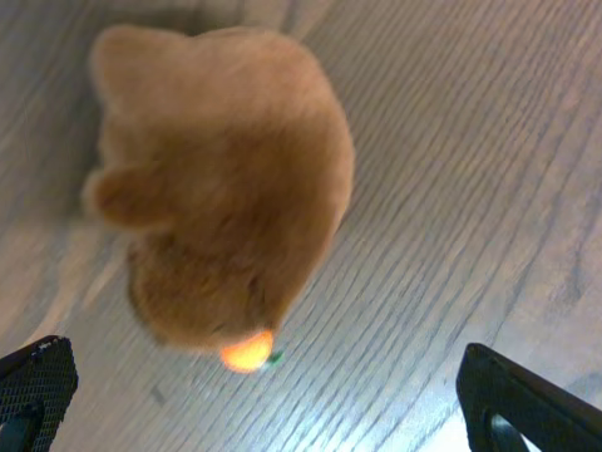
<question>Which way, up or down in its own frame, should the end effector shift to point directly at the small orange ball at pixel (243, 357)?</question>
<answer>The gripper should go down.</answer>
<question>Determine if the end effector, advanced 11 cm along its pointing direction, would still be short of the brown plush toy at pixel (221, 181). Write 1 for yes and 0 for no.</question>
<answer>0</answer>
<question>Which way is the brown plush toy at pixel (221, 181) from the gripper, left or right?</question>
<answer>Pretty sure it's left.</answer>
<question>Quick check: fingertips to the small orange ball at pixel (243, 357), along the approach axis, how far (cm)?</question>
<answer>The small orange ball at pixel (243, 357): 5.3 cm.</answer>
